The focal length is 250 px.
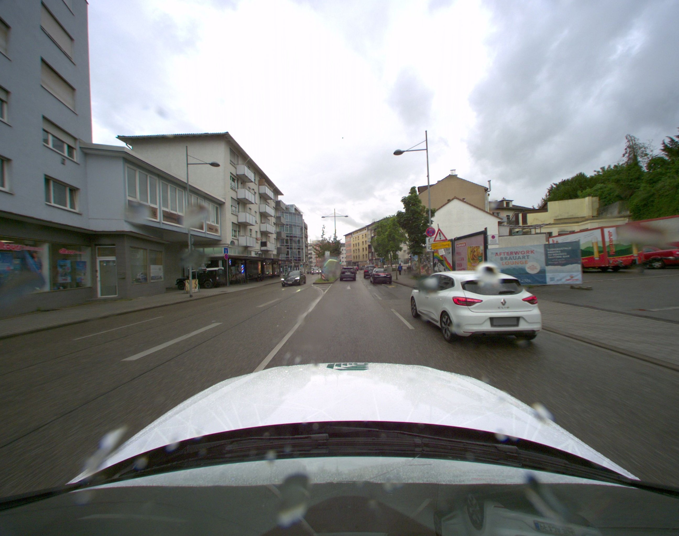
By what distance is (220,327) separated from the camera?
666cm

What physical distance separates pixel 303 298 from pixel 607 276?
49.4 ft

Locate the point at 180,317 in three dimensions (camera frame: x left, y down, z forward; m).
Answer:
(5.74, 1.75, 8.93)

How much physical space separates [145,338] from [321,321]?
416cm

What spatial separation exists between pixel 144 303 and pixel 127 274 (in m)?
3.68

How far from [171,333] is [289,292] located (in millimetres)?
9960

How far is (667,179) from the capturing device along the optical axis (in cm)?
3036

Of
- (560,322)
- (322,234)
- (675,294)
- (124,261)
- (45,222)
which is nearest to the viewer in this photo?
(560,322)

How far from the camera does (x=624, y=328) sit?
17.8 feet

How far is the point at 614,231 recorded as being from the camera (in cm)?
1436

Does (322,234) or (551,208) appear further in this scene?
(551,208)

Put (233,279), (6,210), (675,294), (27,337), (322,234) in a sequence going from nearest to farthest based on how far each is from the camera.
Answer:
(27,337) → (675,294) → (6,210) → (322,234) → (233,279)

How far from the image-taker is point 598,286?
410 inches

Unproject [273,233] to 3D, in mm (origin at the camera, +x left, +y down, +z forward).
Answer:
(11497, -5354, 41450)

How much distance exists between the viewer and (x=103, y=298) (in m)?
14.7

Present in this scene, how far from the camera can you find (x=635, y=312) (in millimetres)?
6453

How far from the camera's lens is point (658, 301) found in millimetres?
7383

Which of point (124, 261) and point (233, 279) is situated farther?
point (233, 279)

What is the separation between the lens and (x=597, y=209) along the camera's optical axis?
141ft

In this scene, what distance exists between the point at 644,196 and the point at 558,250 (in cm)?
3638

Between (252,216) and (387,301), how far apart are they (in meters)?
26.0

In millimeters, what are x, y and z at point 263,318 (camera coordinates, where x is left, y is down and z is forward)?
(2485, 1579, 7834)

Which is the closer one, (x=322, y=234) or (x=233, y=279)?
(x=322, y=234)
